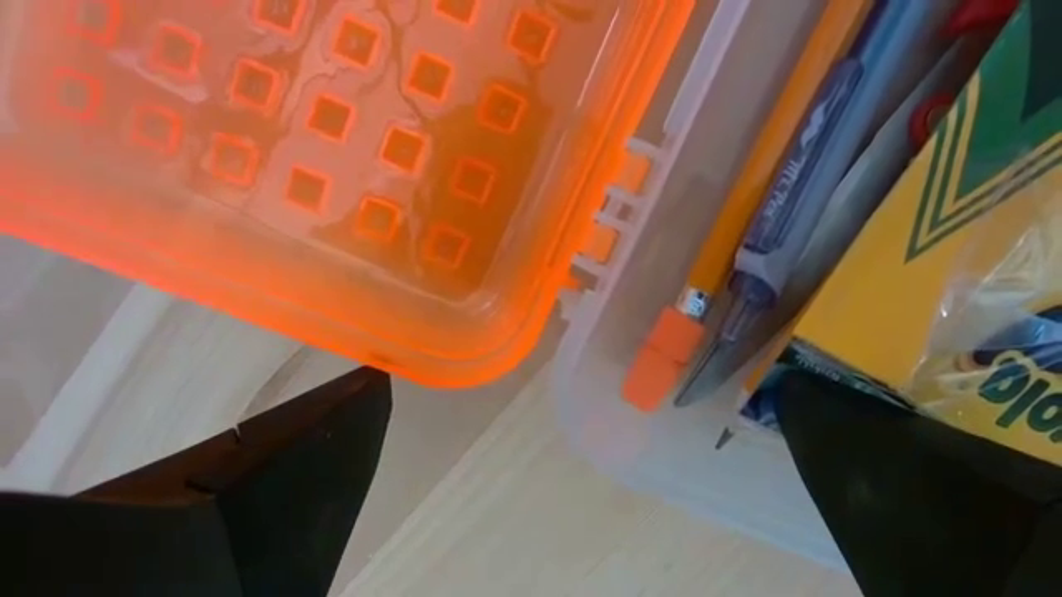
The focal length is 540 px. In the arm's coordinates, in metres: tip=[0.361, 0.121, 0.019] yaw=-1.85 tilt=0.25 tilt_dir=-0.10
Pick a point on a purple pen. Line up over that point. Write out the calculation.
Purple pen: pixel (815, 183)
Going straight down, the gripper lands at: (581, 369)
Error right in the image ≈ 0.044 m
Error up in the image ≈ 0.042 m
Image right, in the arm's axes = (cos(yaw), sin(yaw)) = (cos(-1.85), sin(-1.85)) = (-0.276, -0.961)
Image up, in the arm's axes = (-sin(yaw), cos(yaw)) = (0.961, -0.276)
Move = error right × image right + error up × image up = 0.044 × (-0.276, -0.961) + 0.042 × (0.961, -0.276) = (0.028, -0.054) m
Target = tip + move = (0.361, 0.121) + (0.028, -0.054) = (0.389, 0.067) m
Distance to move = √(0.028² + (-0.054)²) = 0.061 m
Lined up already (within 0.02 m)? 0.061 ≥ 0.02, so no
